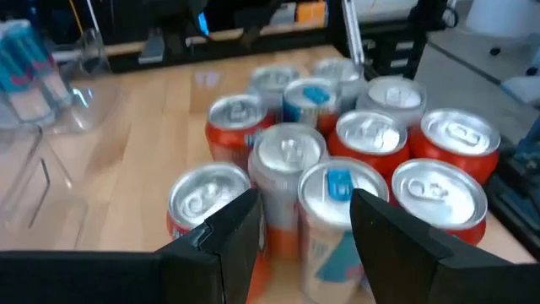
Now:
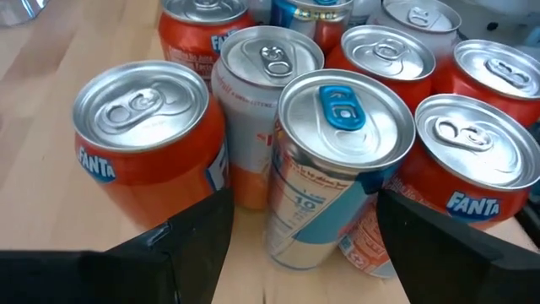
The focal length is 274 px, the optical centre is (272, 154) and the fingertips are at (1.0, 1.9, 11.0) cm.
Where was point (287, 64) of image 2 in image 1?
[300, 152]
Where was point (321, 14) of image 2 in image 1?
[319, 111]
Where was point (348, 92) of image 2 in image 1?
[343, 172]
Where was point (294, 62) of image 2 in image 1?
[304, 149]
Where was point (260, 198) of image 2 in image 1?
[292, 249]
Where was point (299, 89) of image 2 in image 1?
[311, 174]
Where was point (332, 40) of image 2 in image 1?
[330, 124]
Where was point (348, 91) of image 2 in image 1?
[343, 171]
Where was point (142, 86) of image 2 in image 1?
[206, 181]
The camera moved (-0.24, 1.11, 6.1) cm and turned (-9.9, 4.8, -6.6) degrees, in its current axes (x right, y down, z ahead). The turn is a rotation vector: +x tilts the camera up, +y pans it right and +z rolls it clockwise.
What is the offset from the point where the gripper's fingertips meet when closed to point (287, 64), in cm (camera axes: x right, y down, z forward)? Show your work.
Match in image 1: (300, 152)
Lens distortion: small
Without the rotation = (300, 152) rotated by (9.9, -4.8, 6.6) degrees = (280, 106)
Parallax in y = 106 − 64 = 42 px
Pixels from centre = 106 − 154 = -48 px
Depth = (focal length × move down − pixels from centre × move ahead) ÷ parallax = (274 × 1.11 − (-48) × 6.1) ÷ 42 = (304.14 − (-292.8)) ÷ 42 = 596.94 ÷ 42 = 14.2 cm
Right of the camera = (x − centre x) × depth ÷ focal length = (287 − 272) × 14.2 ÷ 274 = 0.8 cm
Down from the camera = (y − centre y) × depth ÷ focal length = (64 − 154) × 14.2 ÷ 274 = -4.7 cm
From the fingertips = (right, down, depth) − fingertips = (0.8, -4.7, 14.2) − (1.0, 1.9, 11.0) = (-0.2, -6.6, 3.2) cm
If I closed now, would that point be between the fingertips? no
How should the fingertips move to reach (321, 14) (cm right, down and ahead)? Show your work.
Match in image 1: (319, 111)
Lens distortion: small
Without the rotation = (319, 111) rotated by (9.9, -4.8, 6.6) degrees = (305, 66)
Parallax in y = 66 − 14 = 52 px
Pixels from centre = 66 − 154 = -88 px
Depth = (focal length × move down − pixels from centre × move ahead) ÷ parallax = (274 × 1.11 − (-88) × 6.1) ÷ 52 = (304.14 − (-536.8)) ÷ 52 = 840.94 ÷ 52 = 16.2 cm
Right of the camera = (x − centre x) × depth ÷ focal length = (321 − 272) × 16.2 ÷ 274 = 2.9 cm
Down from the camera = (y − centre y) × depth ÷ focal length = (14 − 154) × 16.2 ÷ 274 = -8.3 cm
From the fingertips = (right, down, depth) − fingertips = (2.9, -8.3, 16.2) − (1.0, 1.9, 11.0) = (1.9, -10.2, 5.2) cm
If I closed now, would that point be between the fingertips? no
